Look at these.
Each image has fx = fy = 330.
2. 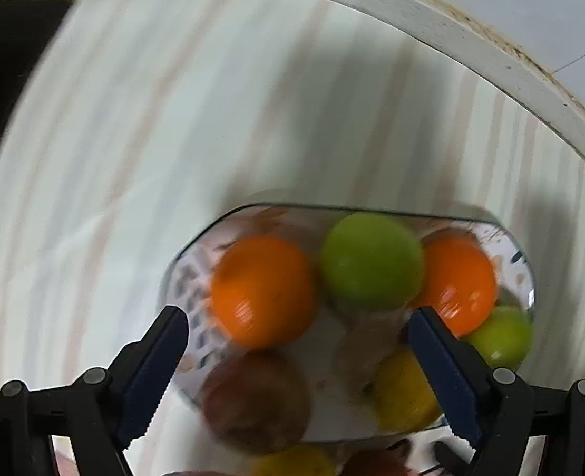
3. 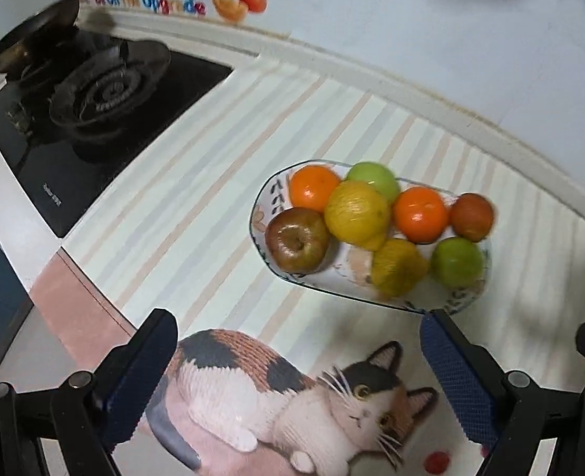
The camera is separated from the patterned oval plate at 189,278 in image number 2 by 189 millimeters.
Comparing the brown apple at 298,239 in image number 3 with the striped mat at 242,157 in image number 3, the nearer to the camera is the brown apple.
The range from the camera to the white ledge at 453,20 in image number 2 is 185 millimeters.
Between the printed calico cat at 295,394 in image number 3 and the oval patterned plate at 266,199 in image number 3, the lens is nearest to the printed calico cat.
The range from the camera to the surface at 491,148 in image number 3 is 410 millimeters.
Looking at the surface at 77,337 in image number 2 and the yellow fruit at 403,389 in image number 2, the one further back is the surface at 77,337 in image number 2.
